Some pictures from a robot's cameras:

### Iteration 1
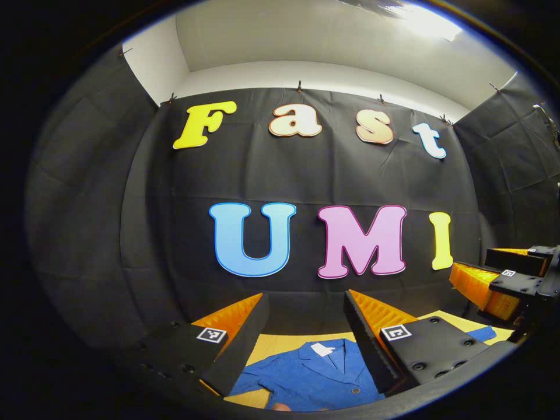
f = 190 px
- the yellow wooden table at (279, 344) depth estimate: 54cm
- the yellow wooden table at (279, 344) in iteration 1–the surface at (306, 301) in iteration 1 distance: 24cm
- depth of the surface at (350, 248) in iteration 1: 64cm

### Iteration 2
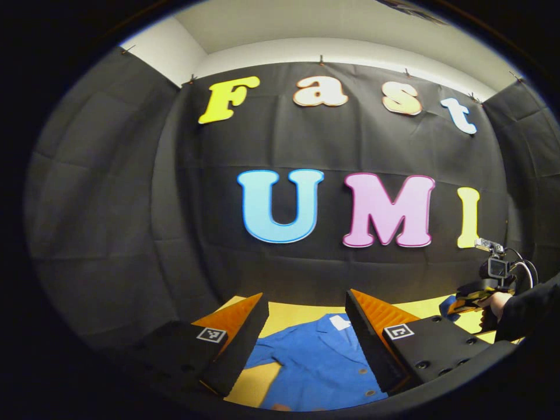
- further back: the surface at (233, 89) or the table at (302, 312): the surface at (233, 89)
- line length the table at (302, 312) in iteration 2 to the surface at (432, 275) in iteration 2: 59cm
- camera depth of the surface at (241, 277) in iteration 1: 67cm
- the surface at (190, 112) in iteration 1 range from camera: 79cm
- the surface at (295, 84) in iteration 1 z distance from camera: 84cm
